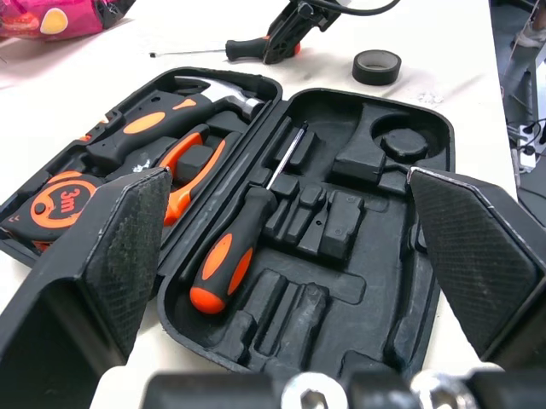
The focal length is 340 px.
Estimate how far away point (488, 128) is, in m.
0.310
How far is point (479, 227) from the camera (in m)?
0.068
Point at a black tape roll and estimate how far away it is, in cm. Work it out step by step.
Pixel: (376, 67)
Opposite edges: (353, 67), (400, 67)
Size in pixels = 400 − 353 = 47 px
Real size ≈ 5.1 cm
Depth = focal length × real size / size in pixels = 340 × 5.1 / 47 = 36.9 cm
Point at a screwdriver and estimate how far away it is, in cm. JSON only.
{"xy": [223, 272], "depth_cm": 20.2}
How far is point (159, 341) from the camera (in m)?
0.200
